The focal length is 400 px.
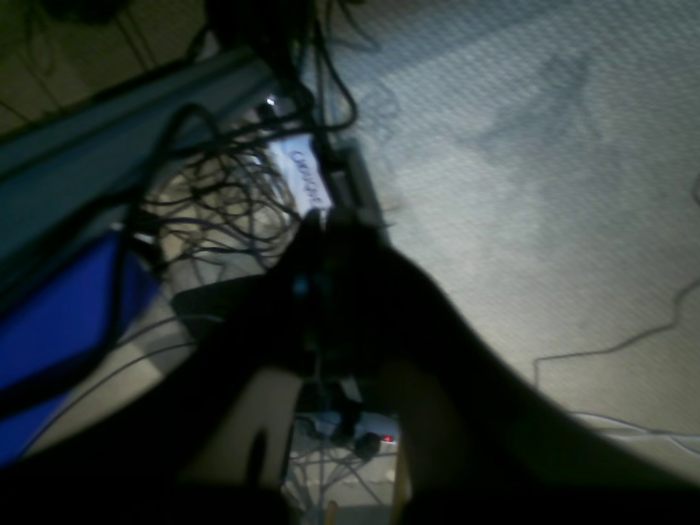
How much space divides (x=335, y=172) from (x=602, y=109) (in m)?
0.362

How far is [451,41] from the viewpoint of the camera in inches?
19.92

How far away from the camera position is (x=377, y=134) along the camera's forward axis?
23.01 inches

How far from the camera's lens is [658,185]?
560mm

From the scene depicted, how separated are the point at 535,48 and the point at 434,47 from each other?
12.2 cm

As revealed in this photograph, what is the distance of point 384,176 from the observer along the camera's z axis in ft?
2.028

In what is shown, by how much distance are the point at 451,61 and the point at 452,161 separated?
134mm

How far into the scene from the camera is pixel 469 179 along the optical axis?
599mm

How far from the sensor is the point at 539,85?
51.6 centimetres

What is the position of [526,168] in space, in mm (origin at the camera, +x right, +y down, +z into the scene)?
(252, -135, 577)

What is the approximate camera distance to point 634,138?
0.532 meters

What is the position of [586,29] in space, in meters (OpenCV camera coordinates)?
(0.280, -0.276, 0.475)

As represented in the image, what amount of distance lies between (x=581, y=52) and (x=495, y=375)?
570 millimetres

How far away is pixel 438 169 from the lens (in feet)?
1.962

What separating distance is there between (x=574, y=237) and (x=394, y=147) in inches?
12.31

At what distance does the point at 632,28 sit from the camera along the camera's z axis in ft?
1.531

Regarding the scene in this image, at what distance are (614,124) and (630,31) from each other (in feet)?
0.353

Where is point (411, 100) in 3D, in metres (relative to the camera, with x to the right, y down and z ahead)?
(0.085, -0.222, 0.552)
